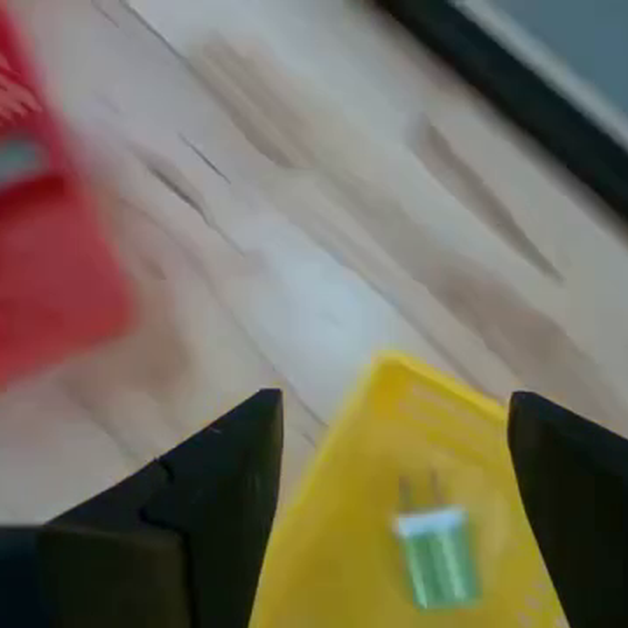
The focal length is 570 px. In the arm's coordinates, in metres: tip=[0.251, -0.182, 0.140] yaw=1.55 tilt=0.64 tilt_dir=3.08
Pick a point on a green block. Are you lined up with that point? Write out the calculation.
Green block: pixel (431, 558)
Where the gripper would land if lowered straight down: (357, 453)
Error right in the picture ≈ 0.028 m
Error up in the picture ≈ -0.041 m
Picture right, in the arm's axes = (cos(yaw), sin(yaw)) = (cos(1.55), sin(1.55)) = (0.021, 1.000)
Picture up, in the arm's axes = (-sin(yaw), cos(yaw)) = (-1.000, 0.021)
Move = error right * picture right + error up * picture up = 0.028 * (0.021, 1.000) + (-0.041) * (-1.000, 0.021) = (0.042, 0.027) m
New position = tip + move = (0.251, -0.182) + (0.042, 0.027) = (0.293, -0.155) m
Length of the move = sqrt(0.042^2 + 0.027^2) = 0.050 m
Lined up (within 0.02 m)? 0.050 >= 0.02, so no
